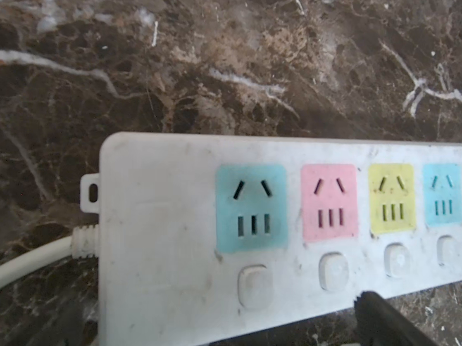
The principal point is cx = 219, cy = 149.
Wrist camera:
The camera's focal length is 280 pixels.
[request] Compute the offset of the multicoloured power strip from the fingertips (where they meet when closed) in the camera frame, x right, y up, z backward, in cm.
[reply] (1.5, 2.0, -2.5)
